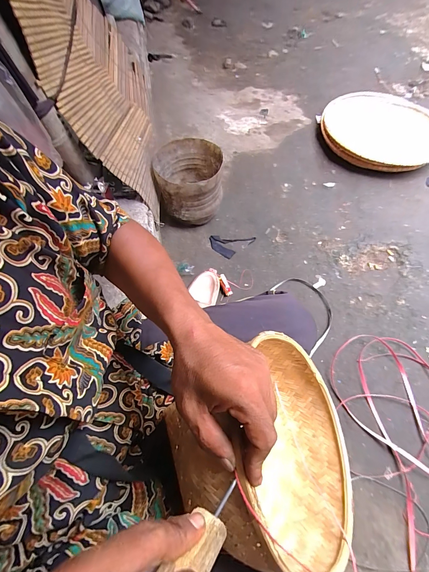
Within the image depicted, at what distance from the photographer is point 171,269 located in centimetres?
32.8

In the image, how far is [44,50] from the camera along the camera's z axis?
1.703 ft

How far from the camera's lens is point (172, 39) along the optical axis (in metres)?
1.467

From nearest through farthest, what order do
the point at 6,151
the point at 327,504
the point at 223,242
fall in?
1. the point at 6,151
2. the point at 327,504
3. the point at 223,242

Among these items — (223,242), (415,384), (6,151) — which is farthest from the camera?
(223,242)

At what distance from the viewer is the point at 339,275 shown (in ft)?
3.279

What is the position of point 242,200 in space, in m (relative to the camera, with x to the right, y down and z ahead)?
(0.119, -0.360, 1.109)

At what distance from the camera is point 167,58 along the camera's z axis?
1.412 metres

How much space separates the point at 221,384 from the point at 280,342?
210mm

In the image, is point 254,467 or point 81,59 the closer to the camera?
point 254,467

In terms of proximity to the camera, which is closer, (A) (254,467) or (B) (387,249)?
(A) (254,467)

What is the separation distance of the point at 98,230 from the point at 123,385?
212 mm

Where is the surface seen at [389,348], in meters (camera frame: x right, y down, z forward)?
(0.569, 0.204, 0.854)

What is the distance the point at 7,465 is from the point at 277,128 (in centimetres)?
149.6

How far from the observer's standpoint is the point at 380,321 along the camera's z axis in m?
0.914

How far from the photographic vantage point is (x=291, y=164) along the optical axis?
121.5 cm

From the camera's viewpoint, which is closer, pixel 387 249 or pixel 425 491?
pixel 425 491

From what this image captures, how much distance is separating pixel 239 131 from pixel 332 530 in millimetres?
1413

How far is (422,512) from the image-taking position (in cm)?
66.8

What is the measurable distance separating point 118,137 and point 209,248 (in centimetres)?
46.7

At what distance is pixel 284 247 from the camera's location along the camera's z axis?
3.410 ft

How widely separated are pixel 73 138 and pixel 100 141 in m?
0.078

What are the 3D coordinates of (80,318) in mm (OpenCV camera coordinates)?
(-139, 33, 272)
